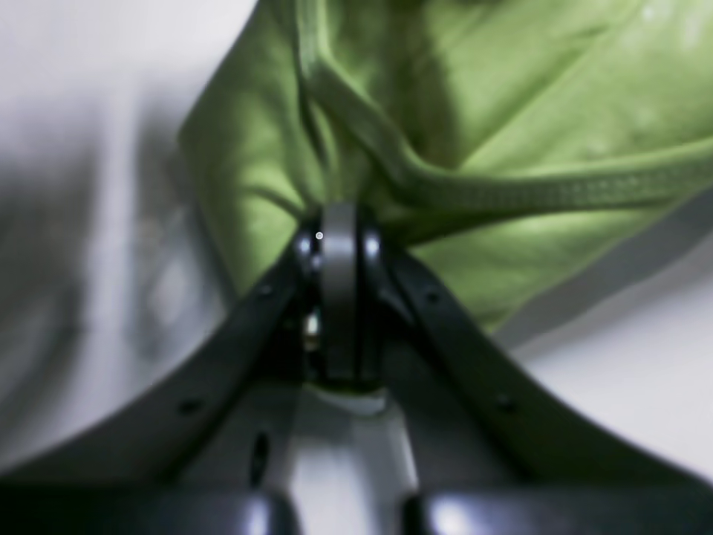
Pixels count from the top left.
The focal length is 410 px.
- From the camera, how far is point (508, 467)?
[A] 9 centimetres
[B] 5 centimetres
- B
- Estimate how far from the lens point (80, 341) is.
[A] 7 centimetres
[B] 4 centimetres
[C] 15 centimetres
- C
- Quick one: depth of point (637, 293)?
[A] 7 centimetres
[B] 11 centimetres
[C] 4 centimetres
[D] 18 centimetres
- B
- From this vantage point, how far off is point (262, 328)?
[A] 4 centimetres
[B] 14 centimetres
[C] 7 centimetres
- C
